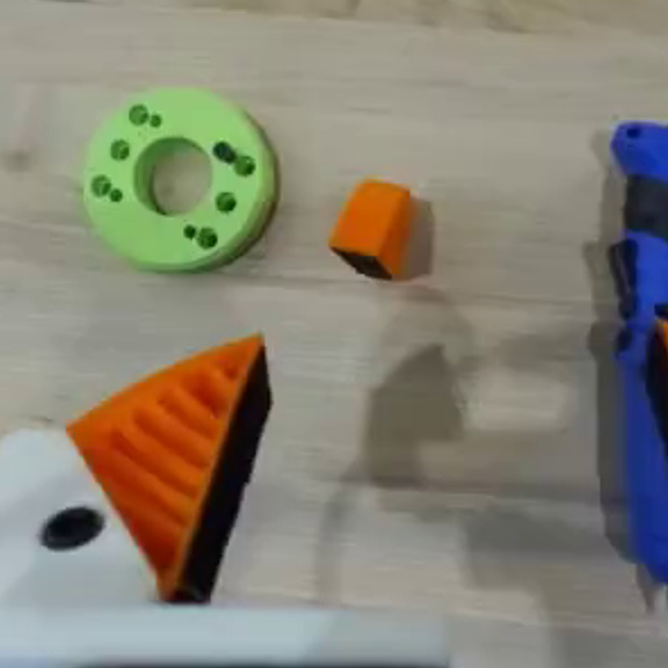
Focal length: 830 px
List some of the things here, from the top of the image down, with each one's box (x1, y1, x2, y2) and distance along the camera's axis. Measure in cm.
green plastic ring: [82, 88, 276, 272], 38.9 cm
orange cube: [331, 179, 414, 281], 32.4 cm

